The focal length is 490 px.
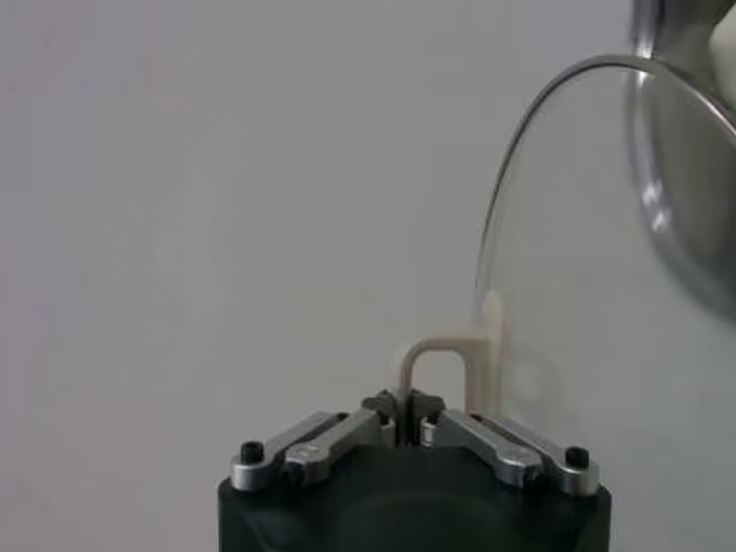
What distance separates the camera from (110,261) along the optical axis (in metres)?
0.50

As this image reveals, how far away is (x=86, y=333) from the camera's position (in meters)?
0.51

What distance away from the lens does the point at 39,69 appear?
47.8 centimetres

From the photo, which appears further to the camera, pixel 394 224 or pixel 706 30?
pixel 394 224

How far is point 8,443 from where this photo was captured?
51.4 cm

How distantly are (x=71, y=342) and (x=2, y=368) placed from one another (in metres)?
0.08

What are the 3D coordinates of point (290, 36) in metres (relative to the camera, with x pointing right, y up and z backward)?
(-0.076, 0.233, -0.482)

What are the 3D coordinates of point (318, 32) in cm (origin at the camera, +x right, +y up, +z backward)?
(-4.8, 23.7, -48.0)

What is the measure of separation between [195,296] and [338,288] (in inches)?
5.70

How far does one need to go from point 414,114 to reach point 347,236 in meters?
0.13

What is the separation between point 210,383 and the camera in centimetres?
50.1

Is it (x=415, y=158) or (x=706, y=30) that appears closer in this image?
(x=706, y=30)

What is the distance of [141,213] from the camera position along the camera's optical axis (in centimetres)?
49.9

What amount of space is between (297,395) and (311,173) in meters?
0.22

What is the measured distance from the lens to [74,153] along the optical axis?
1.597ft

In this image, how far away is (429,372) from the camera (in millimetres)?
478
